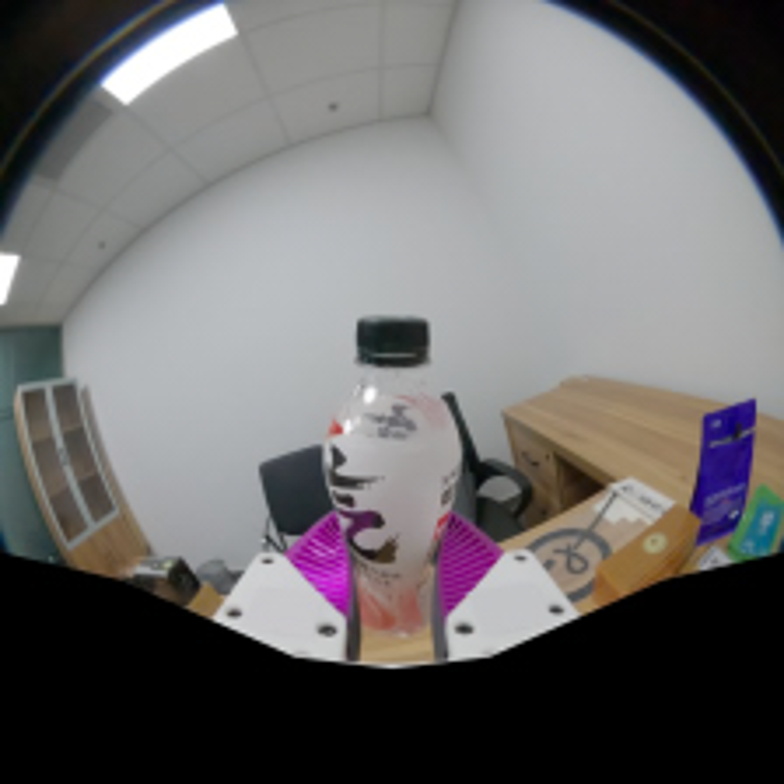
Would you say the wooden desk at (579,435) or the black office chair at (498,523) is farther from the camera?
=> The black office chair
